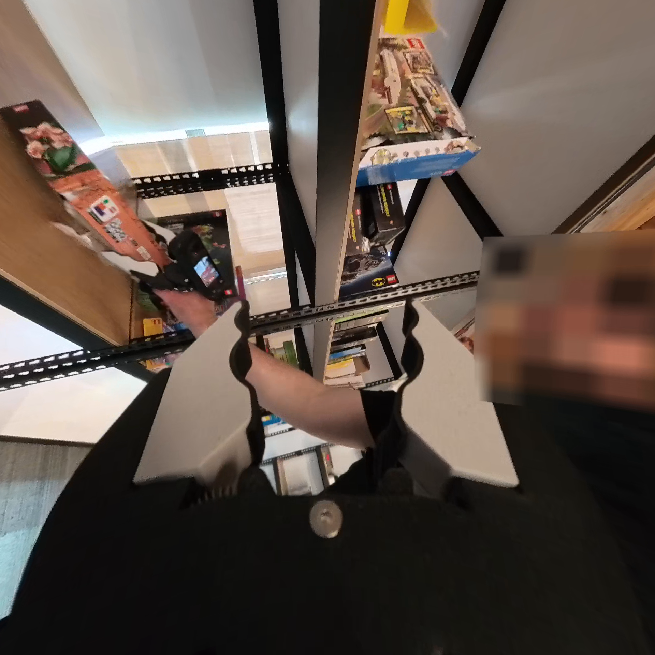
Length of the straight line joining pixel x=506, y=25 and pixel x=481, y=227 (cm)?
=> 51.2 cm.
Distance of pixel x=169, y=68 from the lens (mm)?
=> 705 mm.
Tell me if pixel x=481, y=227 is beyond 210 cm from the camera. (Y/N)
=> N.
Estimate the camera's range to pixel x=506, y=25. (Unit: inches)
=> 29.2 in.
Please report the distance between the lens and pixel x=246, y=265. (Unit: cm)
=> 140.1 cm.
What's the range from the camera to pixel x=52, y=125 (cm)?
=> 39.6 cm.
